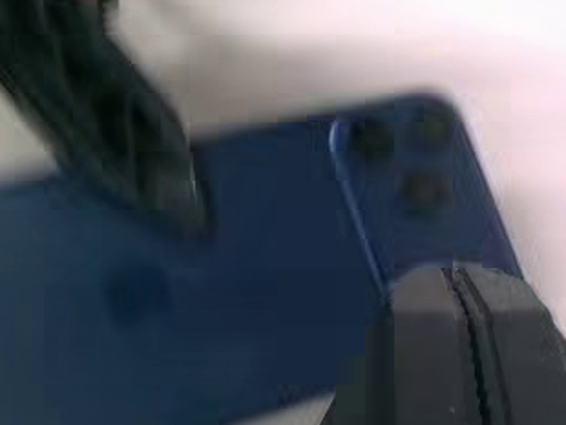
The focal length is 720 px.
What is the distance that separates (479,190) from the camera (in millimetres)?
193

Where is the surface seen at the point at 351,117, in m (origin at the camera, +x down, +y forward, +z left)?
(-0.025, 0.194, -0.019)

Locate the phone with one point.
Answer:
[86, 331]

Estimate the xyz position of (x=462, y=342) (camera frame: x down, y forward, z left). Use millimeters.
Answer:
(13, 71, -18)

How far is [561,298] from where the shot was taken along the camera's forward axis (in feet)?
0.668

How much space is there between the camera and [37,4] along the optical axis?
0.572 feet

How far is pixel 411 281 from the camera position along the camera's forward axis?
0.274 ft

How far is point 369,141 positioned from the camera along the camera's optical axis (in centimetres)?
19.2

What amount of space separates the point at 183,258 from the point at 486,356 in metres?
0.117

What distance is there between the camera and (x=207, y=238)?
17.9 cm

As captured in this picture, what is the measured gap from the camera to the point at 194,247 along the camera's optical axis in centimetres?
17.8

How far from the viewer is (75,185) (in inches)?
7.17
